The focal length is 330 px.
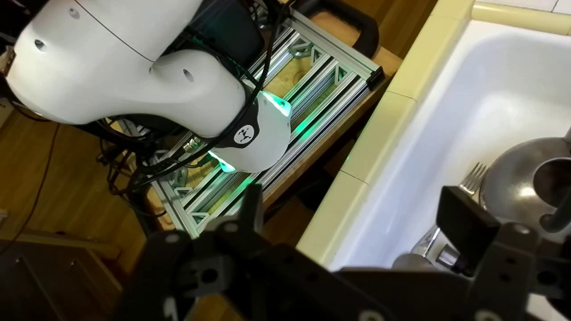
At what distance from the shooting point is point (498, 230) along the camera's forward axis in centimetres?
11.7

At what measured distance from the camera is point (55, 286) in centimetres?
141.3

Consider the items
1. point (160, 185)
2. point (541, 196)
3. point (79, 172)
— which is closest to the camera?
point (541, 196)

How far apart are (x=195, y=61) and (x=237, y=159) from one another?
18.9 centimetres

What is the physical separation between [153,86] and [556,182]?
0.627 metres

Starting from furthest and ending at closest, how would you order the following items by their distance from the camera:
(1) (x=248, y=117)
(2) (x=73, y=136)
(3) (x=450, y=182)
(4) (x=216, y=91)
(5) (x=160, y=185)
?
(2) (x=73, y=136) → (5) (x=160, y=185) → (3) (x=450, y=182) → (1) (x=248, y=117) → (4) (x=216, y=91)

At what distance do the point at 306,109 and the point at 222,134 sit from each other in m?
0.188

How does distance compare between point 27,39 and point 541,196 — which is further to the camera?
point 541,196

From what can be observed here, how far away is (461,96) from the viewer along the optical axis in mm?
598

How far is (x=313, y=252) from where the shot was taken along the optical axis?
0.507 meters

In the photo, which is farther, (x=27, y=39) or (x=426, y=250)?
(x=426, y=250)

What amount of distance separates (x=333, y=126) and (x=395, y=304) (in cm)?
52.1

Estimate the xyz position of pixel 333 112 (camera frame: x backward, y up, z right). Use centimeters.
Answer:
(-58.0, 8.8, 8.1)

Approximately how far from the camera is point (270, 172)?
59.8cm

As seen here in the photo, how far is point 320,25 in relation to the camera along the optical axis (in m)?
0.698

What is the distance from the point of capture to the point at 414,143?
20.70 inches

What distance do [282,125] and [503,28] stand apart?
388 mm

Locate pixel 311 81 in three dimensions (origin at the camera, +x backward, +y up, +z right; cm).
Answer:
(-62.0, 15.3, 4.4)

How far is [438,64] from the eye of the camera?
1.736 ft

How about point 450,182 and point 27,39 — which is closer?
point 27,39

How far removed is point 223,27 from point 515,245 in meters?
0.585

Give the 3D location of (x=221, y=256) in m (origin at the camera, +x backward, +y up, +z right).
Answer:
(-0.111, -0.032, -0.023)

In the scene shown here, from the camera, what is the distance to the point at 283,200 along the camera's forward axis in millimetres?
645
